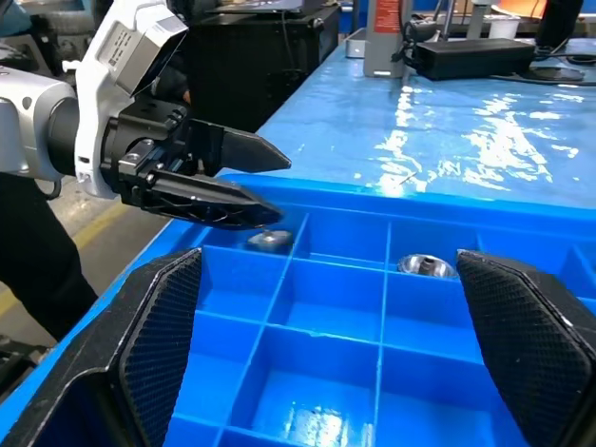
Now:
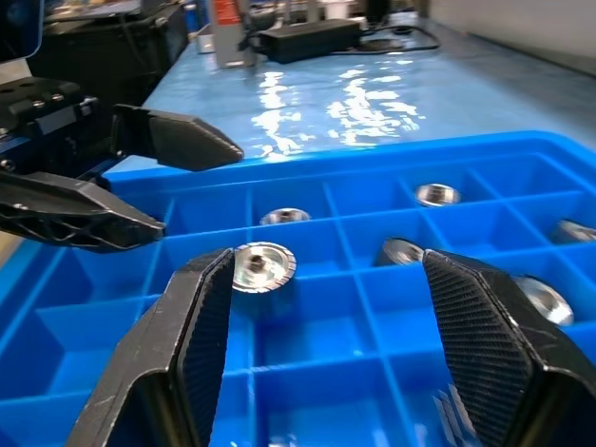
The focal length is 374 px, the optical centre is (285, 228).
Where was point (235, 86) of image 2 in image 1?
[378, 97]
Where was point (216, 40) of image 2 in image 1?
[367, 47]
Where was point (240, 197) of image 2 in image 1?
[379, 229]
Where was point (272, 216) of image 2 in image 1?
[412, 259]
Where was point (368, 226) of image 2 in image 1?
hidden
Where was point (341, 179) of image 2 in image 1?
[500, 236]
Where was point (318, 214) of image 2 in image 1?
hidden
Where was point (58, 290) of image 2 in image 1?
hidden
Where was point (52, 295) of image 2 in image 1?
hidden
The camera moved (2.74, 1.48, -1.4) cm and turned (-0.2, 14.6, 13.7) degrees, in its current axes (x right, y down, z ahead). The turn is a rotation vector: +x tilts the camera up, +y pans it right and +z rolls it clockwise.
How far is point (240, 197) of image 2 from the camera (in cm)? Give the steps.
In image 1: (379, 229)
Lens distortion: small
Corrected for the turn = (379, 229) rotated by (0.2, -14.6, -13.7) degrees = (280, 217)
Shift in x = 280 - 240 = 40 px
Pixels from centre = 280 - 285 = -5 px
Depth = (focal length × move right - pixels from centre × move ahead) / shift = (374 × 2.74 - (-5) × (-1.4)) / 40 = (1024.76 - 7) / 40 = 1017.76 / 40 = 25.4 cm
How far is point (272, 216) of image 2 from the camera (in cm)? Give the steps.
In image 1: (412, 259)
Lens distortion: small
Corrected for the turn = (412, 259) rotated by (0.2, -14.6, -13.7) degrees = (316, 238)
Shift in x = 316 - 272 = 44 px
Pixels from centre = 316 - 285 = 31 px
Depth = (focal length × move right - pixels from centre × move ahead) / shift = (374 × 2.74 - 31 × (-1.4)) / 44 = (1024.76 - (-43.4)) / 44 = 1068.16 / 44 = 24.3 cm
